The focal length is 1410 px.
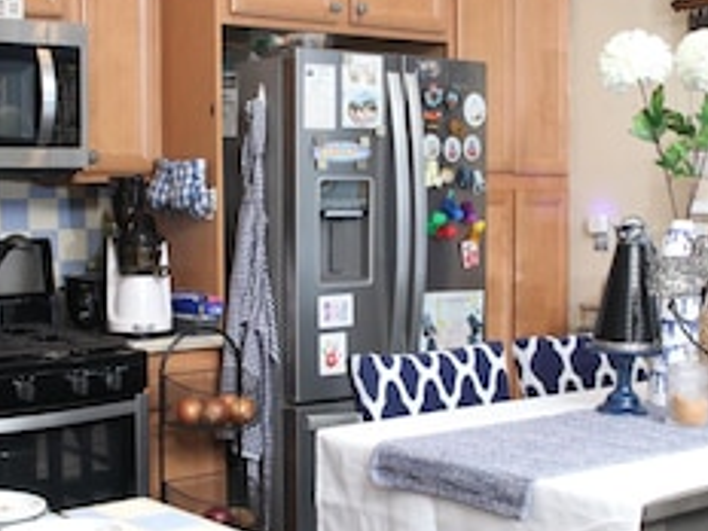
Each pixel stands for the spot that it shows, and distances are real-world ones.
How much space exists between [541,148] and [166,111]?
133cm

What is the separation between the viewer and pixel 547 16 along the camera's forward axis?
482 cm

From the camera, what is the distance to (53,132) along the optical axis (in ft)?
12.7

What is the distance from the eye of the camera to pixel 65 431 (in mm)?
3596

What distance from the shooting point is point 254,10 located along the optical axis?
4.06m

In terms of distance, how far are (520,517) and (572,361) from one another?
1.11 metres

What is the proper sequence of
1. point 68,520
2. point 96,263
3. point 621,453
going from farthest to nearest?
point 96,263, point 621,453, point 68,520

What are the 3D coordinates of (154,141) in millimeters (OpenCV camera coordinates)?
(-591, -366, 4154)

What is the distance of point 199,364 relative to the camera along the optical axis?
3935mm

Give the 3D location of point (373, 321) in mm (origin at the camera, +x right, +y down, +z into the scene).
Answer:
(57, 163, 4067)

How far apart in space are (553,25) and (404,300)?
1.28 m

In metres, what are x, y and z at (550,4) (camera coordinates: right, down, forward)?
(0.67, -0.89, 4.83)

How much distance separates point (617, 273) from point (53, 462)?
1568mm

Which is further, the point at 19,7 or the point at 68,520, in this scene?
the point at 19,7

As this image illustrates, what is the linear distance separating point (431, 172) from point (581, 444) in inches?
72.4

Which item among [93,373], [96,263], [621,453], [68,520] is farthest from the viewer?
[96,263]

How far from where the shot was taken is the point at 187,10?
13.3 ft

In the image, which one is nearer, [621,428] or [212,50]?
[621,428]

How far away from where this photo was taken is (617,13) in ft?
15.6

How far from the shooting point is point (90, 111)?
4003 mm

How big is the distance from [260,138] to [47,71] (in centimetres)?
61

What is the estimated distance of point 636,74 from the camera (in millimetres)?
2856

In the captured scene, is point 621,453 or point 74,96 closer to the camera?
point 621,453
